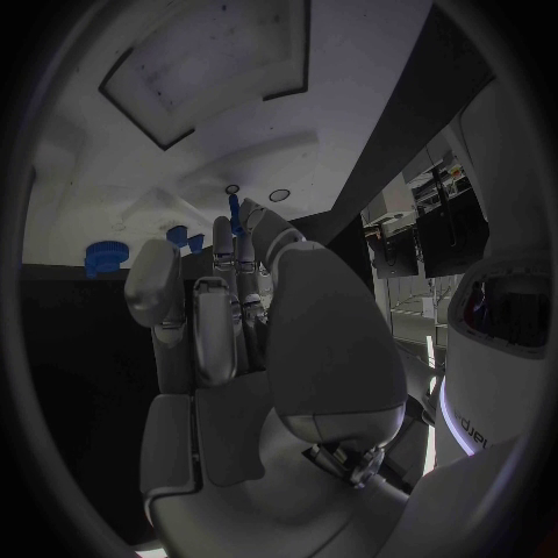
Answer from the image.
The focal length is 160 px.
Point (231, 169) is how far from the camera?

roughly 3.9 inches

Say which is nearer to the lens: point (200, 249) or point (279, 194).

point (279, 194)

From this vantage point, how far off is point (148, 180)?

roughly 3.3 inches

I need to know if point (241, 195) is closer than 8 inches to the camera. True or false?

true

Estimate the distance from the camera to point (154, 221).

roughly 4.8 inches

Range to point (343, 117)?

roughly 3.0 inches

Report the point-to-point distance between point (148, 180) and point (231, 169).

roughly 2.5 inches

